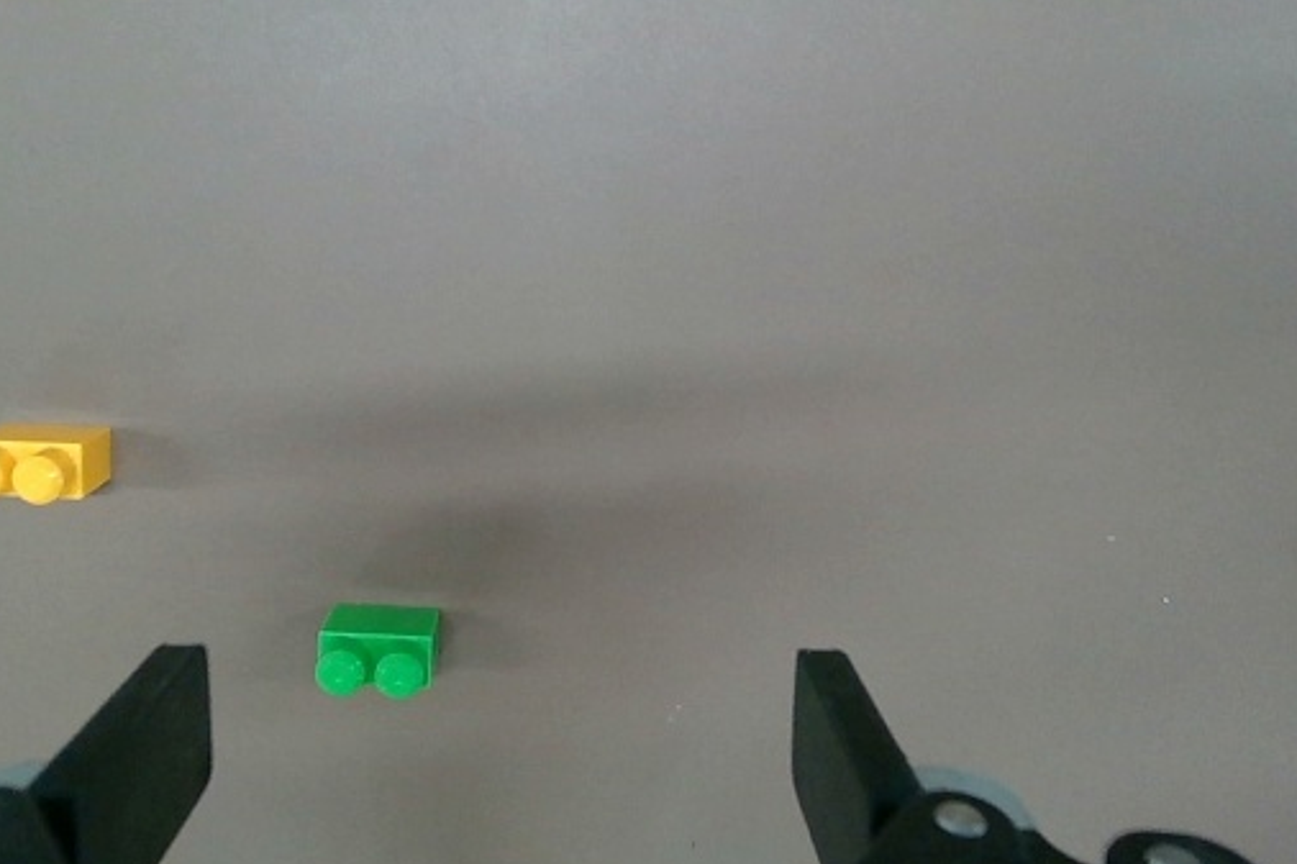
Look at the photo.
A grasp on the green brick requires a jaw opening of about 6 cm.
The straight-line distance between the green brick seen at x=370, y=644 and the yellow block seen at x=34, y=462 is 20 cm.
